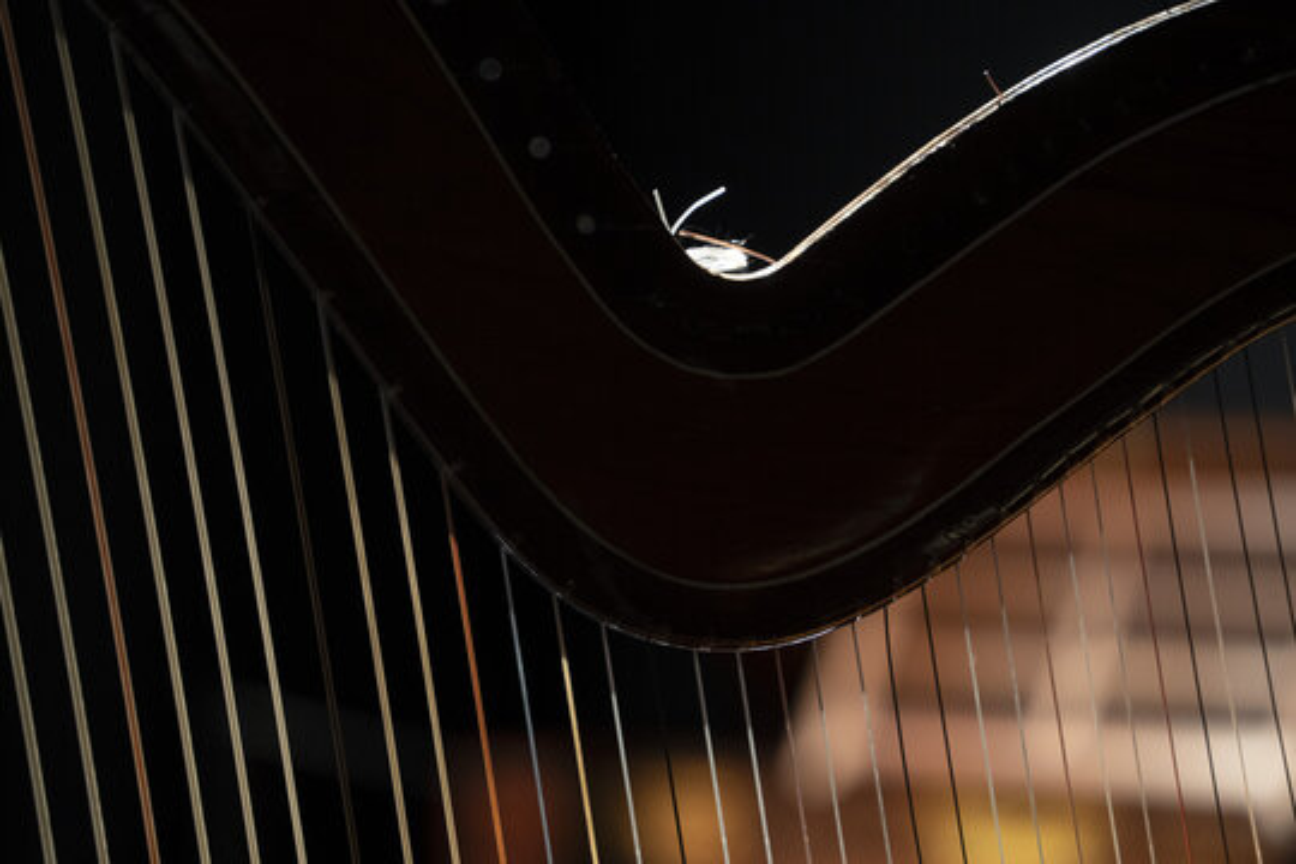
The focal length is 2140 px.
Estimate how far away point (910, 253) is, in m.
0.969
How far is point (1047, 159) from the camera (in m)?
0.990
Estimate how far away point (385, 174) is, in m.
0.839
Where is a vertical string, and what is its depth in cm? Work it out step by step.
Position in the image: (130, 433)
Edges: (51, 1), (210, 858)
Size in the image = sqrt((210 - 51)^2 + (858 - 1)^2) = 872 px
Actual size ≈ 31.0 cm
Distance from the camera = focal length * actual size / size in the image = 2140 * 31.0 / 872 = 76.1 cm
